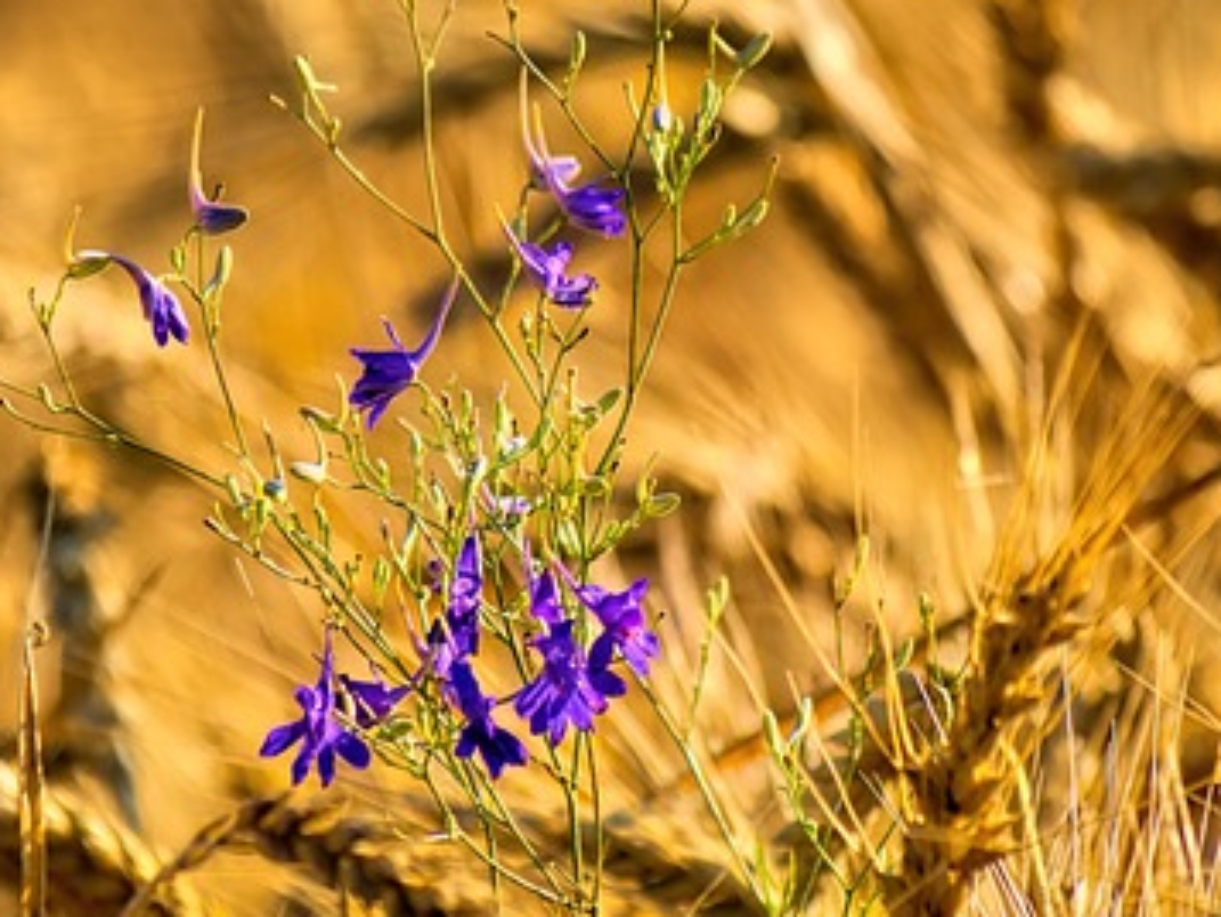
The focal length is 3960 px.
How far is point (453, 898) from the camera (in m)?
0.620
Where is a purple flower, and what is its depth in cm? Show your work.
Location: (330, 723)
Edges: (258, 754), (381, 682)
Apparent span = √((381 − 258)² + (754 − 682)²) = 143 px
Physical span ≈ 2.0 cm
Depth = focal length × physical span ÷ apparent span = 3960 × 2.0 ÷ 143 = 55.4 cm
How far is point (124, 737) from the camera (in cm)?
75.2
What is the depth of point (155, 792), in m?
0.759
